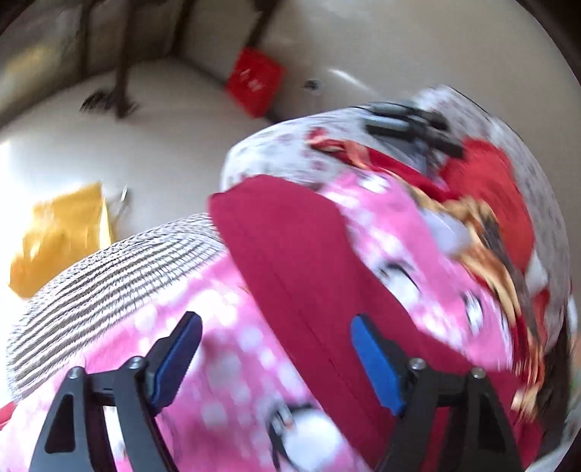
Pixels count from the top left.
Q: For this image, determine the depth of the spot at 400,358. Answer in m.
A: 0.074 m
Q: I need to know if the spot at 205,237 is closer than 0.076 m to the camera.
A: No
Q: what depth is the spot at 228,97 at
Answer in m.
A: 1.152 m
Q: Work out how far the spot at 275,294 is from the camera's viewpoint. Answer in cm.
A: 13.8 cm
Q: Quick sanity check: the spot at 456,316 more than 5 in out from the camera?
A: Yes
